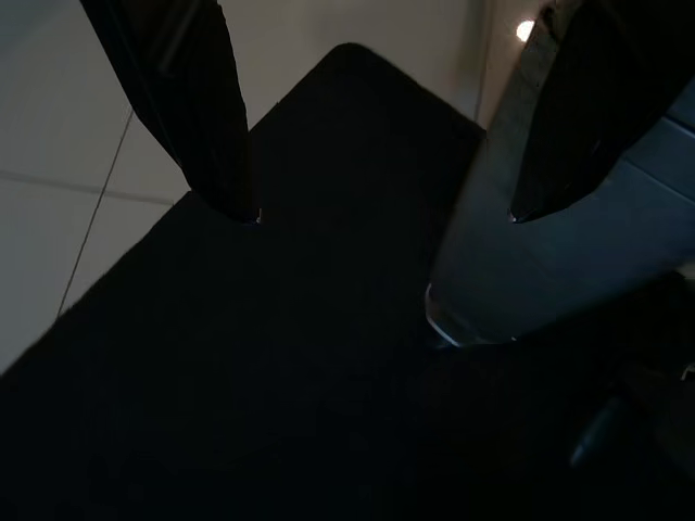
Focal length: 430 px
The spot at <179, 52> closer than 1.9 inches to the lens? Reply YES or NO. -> NO.
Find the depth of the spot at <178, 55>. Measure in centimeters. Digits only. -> 6.7
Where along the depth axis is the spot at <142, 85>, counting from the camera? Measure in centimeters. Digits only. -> 6.6
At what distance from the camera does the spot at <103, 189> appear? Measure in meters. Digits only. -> 0.786
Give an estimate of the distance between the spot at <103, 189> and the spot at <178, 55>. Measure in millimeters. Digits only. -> 844
